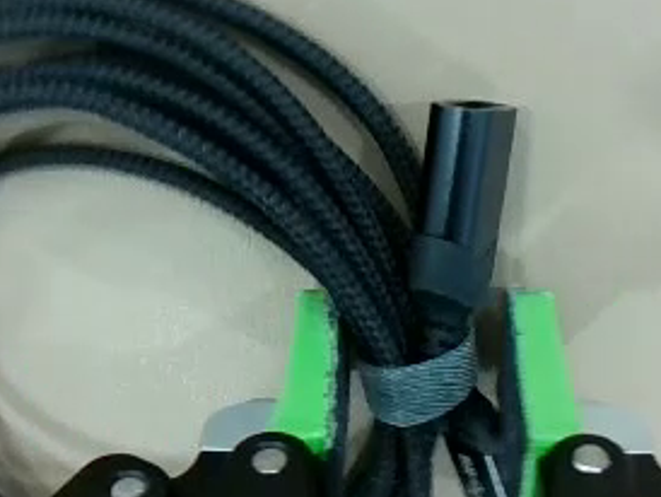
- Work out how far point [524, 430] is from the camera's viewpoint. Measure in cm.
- 11.6 cm
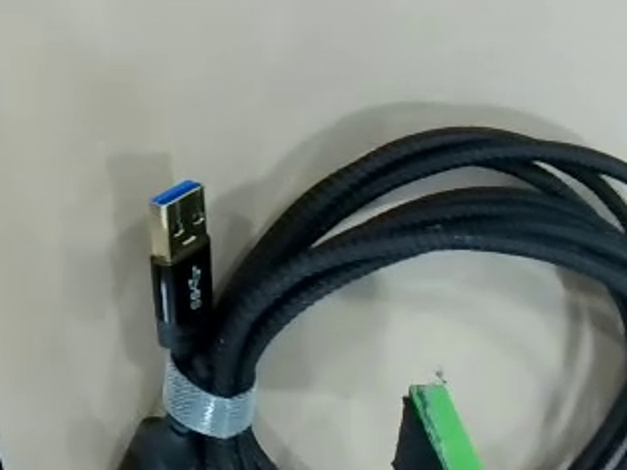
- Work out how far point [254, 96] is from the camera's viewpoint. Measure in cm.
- 14.6 cm
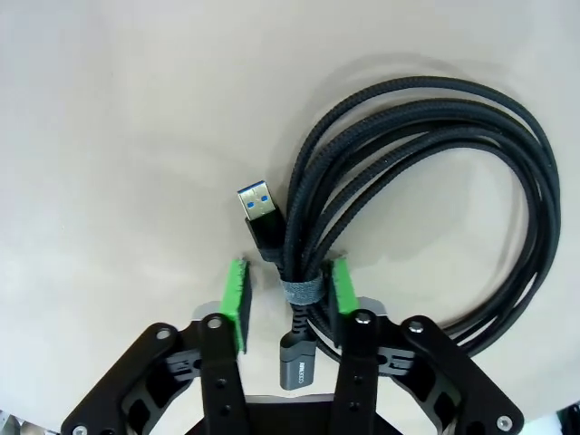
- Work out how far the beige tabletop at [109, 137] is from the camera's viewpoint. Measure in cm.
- 12.7 cm
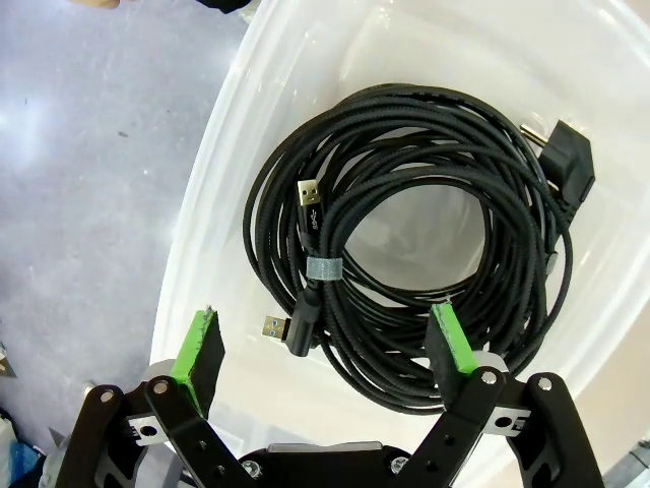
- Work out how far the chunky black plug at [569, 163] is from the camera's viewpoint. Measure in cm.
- 17.4 cm
